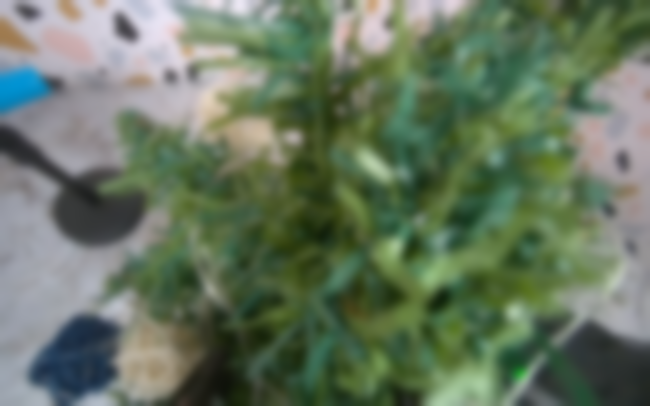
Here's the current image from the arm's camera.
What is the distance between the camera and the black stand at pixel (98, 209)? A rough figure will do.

Depth: 34 cm.

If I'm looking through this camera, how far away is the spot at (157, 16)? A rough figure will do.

It's 39 cm away.

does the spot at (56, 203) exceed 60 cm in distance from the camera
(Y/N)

N

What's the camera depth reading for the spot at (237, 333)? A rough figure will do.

9 cm, roughly.

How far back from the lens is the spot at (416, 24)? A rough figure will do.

About 57 cm from the camera.

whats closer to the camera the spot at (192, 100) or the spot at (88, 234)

The spot at (88, 234) is closest.

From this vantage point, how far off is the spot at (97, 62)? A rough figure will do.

40 cm, roughly.

